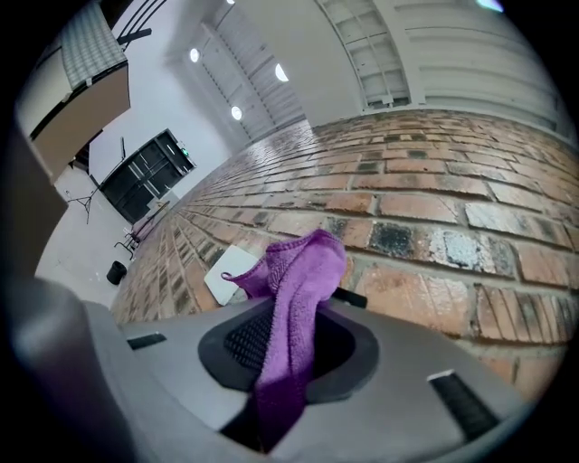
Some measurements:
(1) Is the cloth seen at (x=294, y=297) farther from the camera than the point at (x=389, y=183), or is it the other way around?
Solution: the point at (x=389, y=183)
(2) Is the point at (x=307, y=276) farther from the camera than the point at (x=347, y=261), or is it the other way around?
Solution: the point at (x=347, y=261)
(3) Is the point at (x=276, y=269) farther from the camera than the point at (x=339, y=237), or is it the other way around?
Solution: the point at (x=339, y=237)
